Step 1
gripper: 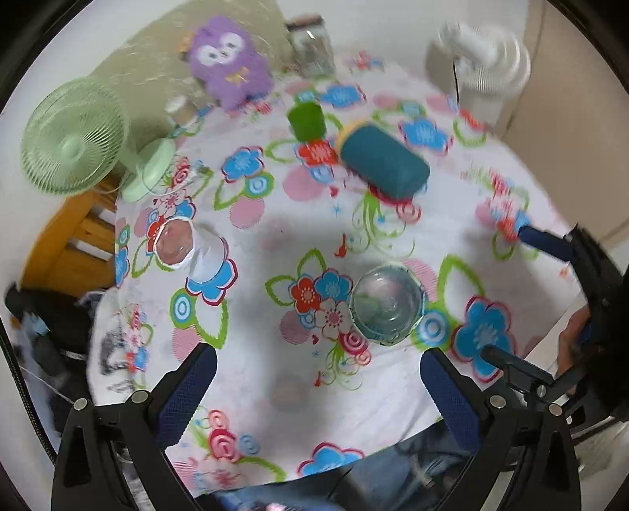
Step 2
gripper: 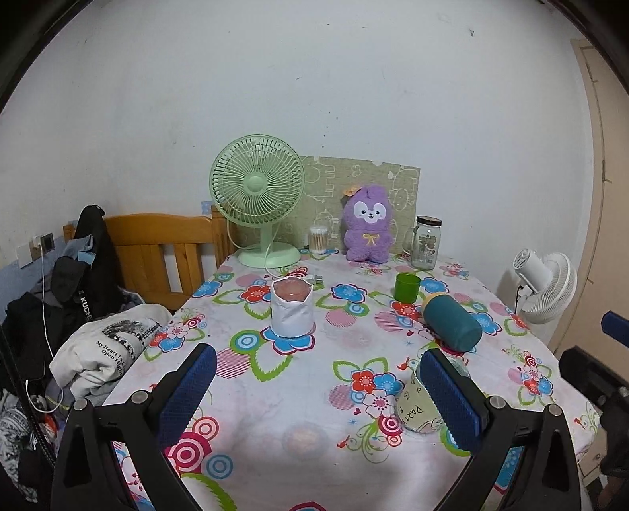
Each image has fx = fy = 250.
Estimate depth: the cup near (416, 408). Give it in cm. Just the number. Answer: 18.5
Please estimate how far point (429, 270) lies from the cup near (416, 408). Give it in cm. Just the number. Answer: 50.9
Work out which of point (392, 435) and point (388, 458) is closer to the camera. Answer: point (388, 458)
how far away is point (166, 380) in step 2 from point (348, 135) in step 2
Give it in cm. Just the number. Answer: 73.2
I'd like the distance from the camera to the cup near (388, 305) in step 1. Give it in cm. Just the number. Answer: 17.8
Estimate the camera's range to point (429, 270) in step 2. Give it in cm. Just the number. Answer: 62.9
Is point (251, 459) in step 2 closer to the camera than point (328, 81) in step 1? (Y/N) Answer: Y
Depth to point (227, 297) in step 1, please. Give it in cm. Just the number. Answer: 28.8
